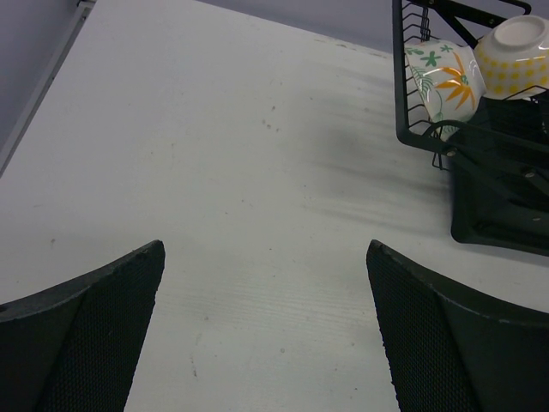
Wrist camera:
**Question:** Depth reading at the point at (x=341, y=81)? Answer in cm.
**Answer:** 57

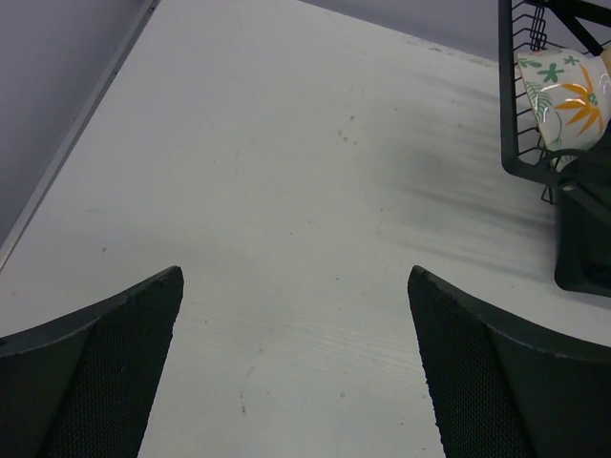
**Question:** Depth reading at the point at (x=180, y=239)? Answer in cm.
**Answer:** 40

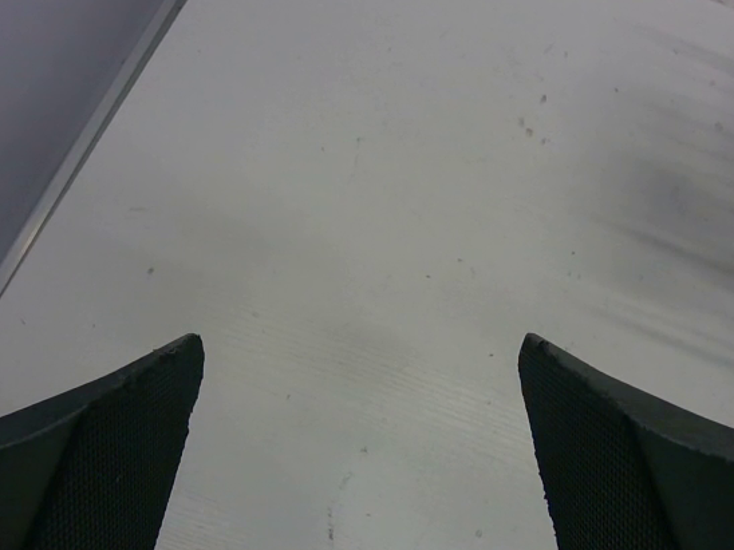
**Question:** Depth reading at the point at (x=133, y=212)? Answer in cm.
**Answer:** 38

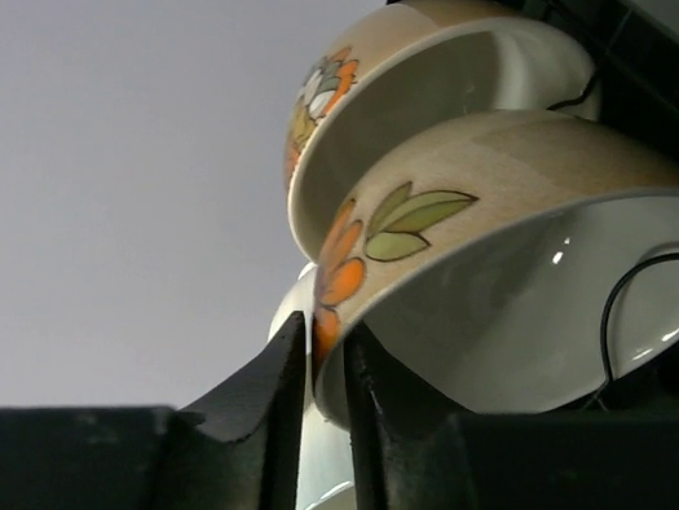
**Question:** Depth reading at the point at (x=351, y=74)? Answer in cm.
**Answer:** 14

